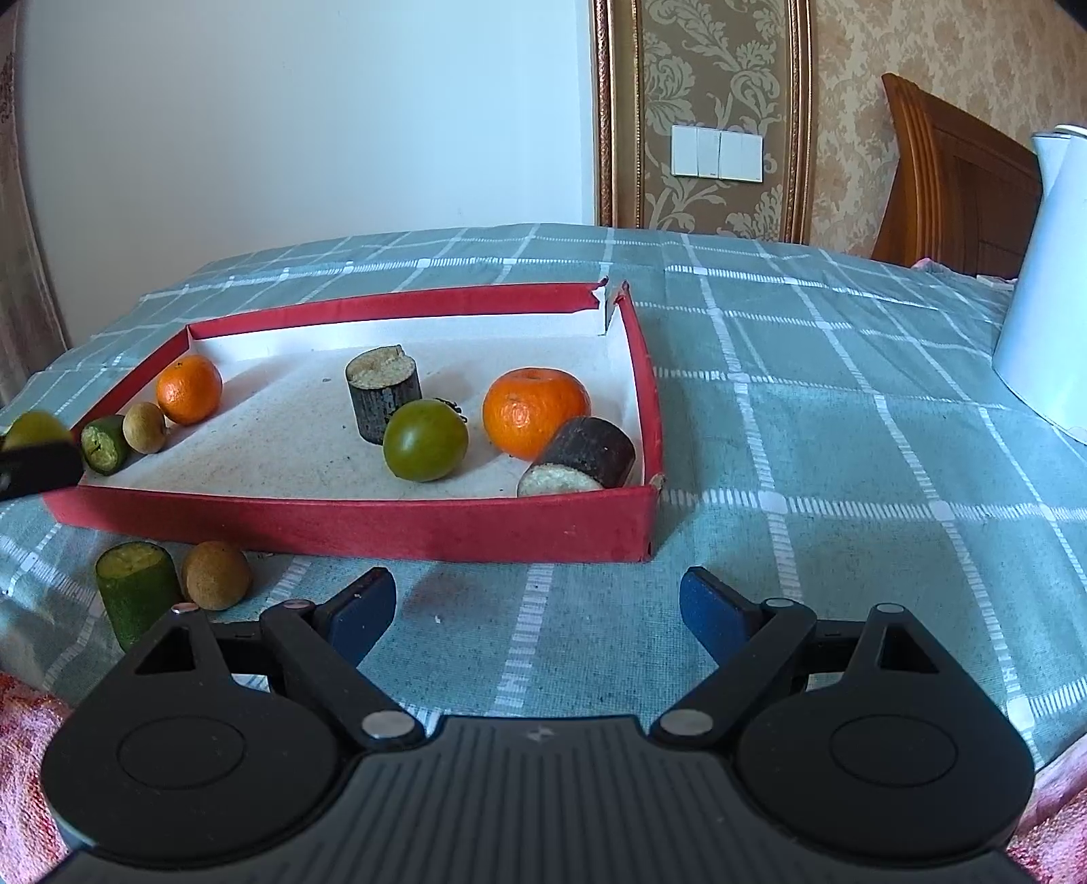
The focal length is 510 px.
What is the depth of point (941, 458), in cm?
20.8
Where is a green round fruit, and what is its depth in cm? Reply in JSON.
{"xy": [424, 446], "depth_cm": 19.4}
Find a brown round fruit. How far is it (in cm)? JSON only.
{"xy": [217, 578], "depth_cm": 14.8}
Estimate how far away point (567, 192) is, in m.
0.822
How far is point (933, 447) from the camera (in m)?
0.217
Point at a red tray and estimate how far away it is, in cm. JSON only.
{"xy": [280, 474], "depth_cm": 21.8}
